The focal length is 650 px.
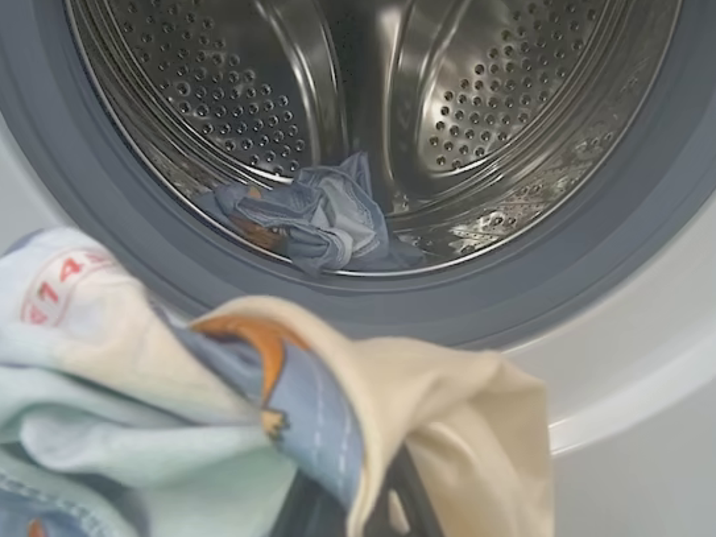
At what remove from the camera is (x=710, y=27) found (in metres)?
0.291

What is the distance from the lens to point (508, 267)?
1.216 feet

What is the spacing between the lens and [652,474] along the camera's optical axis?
1.208 ft

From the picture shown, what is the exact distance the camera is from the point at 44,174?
29.6 cm

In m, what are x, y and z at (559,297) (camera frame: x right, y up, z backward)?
(0.103, -0.015, -0.330)

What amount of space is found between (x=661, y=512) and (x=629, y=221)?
0.635 ft

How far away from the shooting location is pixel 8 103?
0.927 ft

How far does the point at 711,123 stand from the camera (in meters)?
0.294

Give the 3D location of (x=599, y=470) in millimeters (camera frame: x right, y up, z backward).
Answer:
(140, -117, -363)

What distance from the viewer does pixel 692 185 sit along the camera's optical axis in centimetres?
30.1

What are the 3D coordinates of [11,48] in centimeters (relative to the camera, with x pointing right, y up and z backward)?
(-14.4, 9.1, -27.6)

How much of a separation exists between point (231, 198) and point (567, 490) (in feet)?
0.873

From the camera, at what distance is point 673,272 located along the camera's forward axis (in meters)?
0.319

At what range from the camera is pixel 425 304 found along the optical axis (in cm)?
35.5
